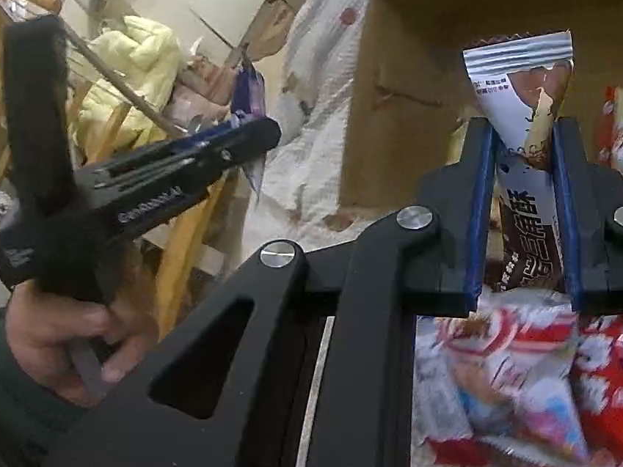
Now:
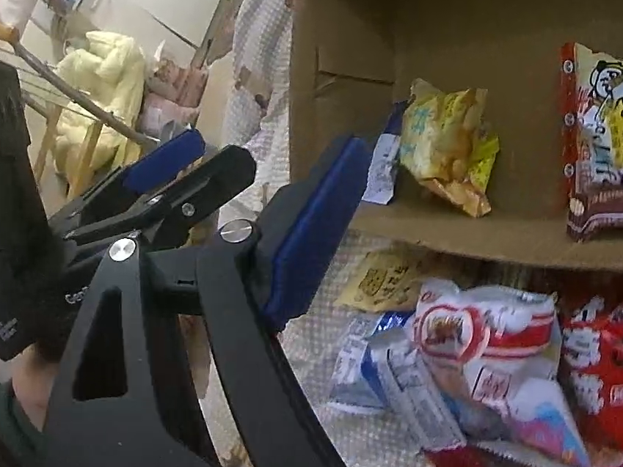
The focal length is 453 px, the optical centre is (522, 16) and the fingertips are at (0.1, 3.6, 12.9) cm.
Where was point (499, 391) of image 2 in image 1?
[516, 382]
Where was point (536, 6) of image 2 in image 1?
[584, 49]
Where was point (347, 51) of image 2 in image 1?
[403, 72]
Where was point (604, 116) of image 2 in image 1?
out of view
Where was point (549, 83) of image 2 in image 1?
[590, 119]
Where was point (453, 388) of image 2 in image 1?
[469, 382]
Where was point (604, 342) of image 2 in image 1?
[614, 348]
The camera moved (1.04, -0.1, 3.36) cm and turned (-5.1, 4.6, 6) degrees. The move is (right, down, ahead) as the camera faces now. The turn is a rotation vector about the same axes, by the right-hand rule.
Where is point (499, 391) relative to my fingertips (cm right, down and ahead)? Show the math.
Same point in image 1: (516, 382)
Lens distortion: too large to triangulate
Estimated depth: about 13.9 cm
Right of the camera: about -1.0 cm
Down from the camera: about 15.5 cm
From the fingertips = (right, down, depth) - fingertips = (-1.0, 15.5, 13.9) - (0.1, 3.6, 12.9) = (-1.1, 11.9, 1.0) cm
Between the fingers? no
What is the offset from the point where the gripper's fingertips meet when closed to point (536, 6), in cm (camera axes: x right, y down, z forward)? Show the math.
Same point in image 1: (584, 49)
Lens distortion: too large to triangulate
Estimated depth: about 31.2 cm
Right of the camera = (x - centre x) * depth / focal length = (536 - 522) * 31.2 / 453 = 1.0 cm
Down from the camera = (y - centre y) * depth / focal length = (6 - 16) * 31.2 / 453 = -0.7 cm
From the fingertips = (right, down, depth) - fingertips = (1.0, -0.7, 31.2) - (0.1, 3.6, 12.9) = (0.9, -4.3, 18.3) cm
Between the fingers? no
